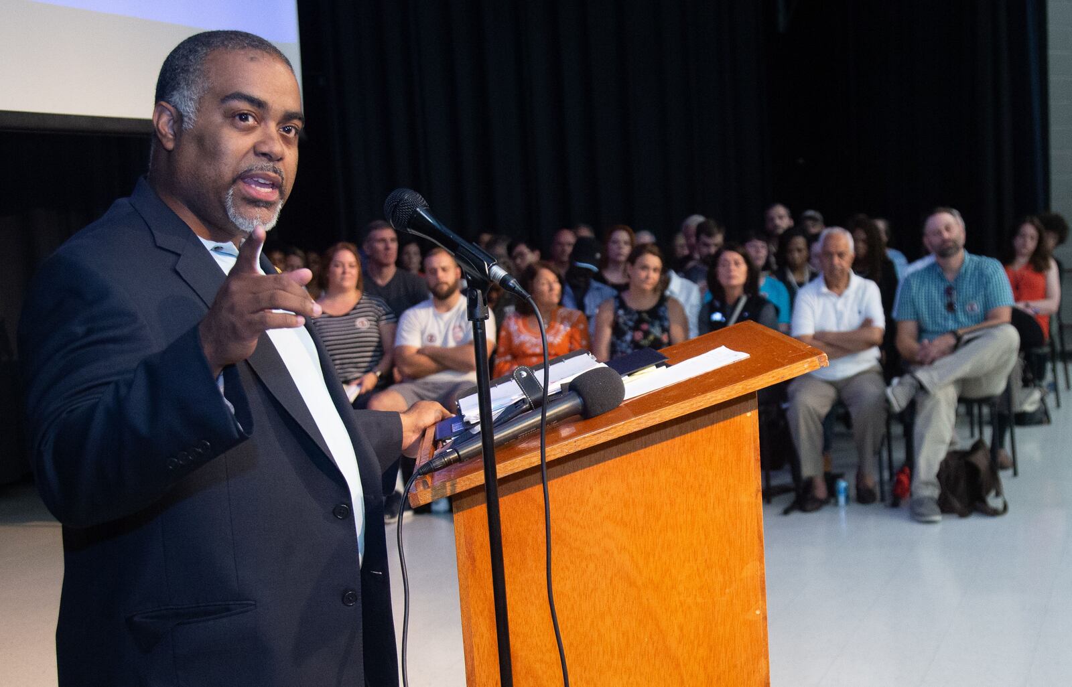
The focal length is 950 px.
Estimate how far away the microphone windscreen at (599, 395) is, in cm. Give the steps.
Edge pixels: (580, 400), (622, 379)
Real span ≈ 7.2 cm
Span in the image = sqrt((622 - 580)^2 + (400 - 379)^2) = 47 px
Depth = focal length * real span / span in the image = 950 * 7.2 / 47 = 145.5 cm
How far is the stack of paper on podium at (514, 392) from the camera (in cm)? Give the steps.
Edge pixels: (462, 415), (594, 357)
Real span ≈ 24.8 cm
Span in the image = sqrt((594 - 462)^2 + (415 - 357)^2) = 144 px
Depth = focal length * real span / span in the image = 950 * 24.8 / 144 = 163.6 cm
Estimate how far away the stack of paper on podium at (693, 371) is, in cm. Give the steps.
Edge pixels: (624, 393), (746, 353)
Real span ≈ 21.9 cm
Span in the image = sqrt((746 - 624)^2 + (393 - 353)^2) = 128 px
Depth = focal length * real span / span in the image = 950 * 21.9 / 128 = 162.5 cm
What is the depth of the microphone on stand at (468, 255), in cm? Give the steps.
Edge pixels: (397, 188), (525, 298)
Real span ≈ 22.7 cm
Span in the image = sqrt((525 - 397)^2 + (298 - 188)^2) = 169 px
Depth = focal length * real span / span in the image = 950 * 22.7 / 169 = 127.6 cm
